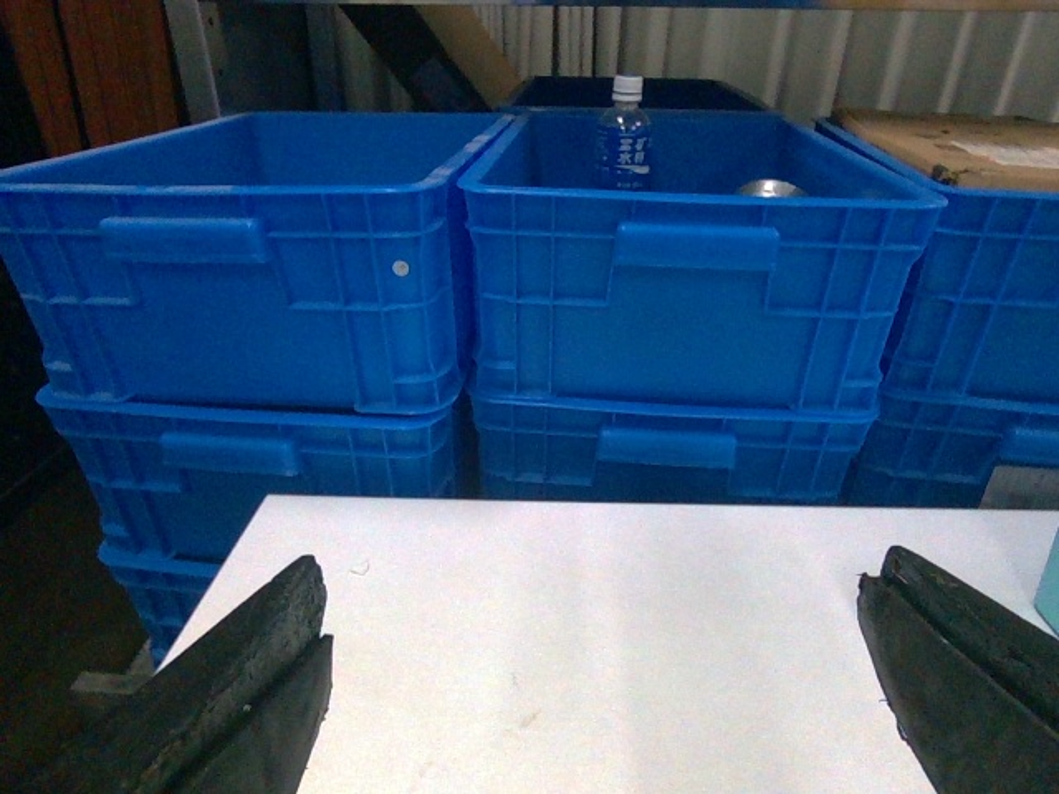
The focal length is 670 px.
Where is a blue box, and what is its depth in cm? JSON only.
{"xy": [685, 293], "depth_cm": 45.6}
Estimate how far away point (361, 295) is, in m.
0.435
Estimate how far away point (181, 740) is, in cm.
6.6
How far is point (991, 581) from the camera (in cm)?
42.3
